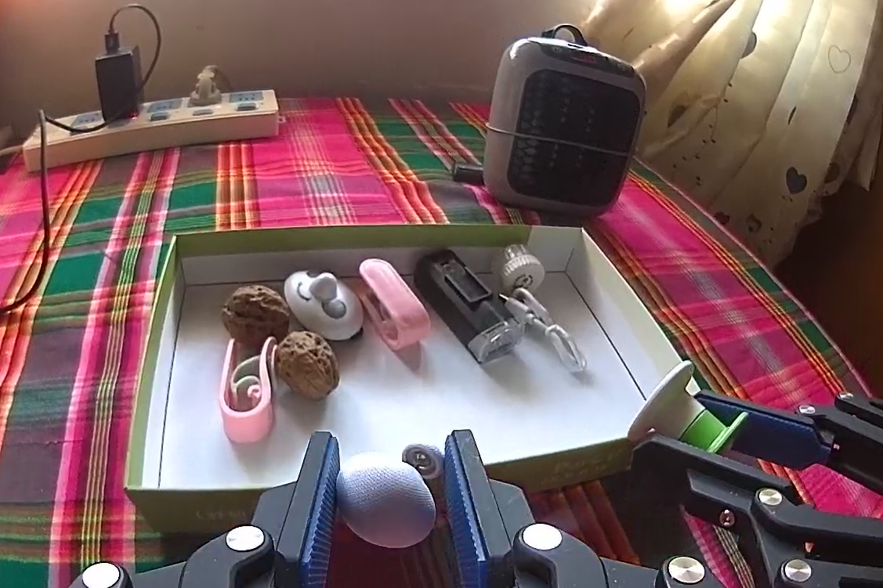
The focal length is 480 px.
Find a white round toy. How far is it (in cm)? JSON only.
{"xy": [387, 506], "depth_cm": 10.2}
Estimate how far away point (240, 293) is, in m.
0.214
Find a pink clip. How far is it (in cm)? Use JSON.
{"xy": [399, 318], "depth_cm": 22.5}
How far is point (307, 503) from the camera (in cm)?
9.0
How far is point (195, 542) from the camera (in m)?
0.157
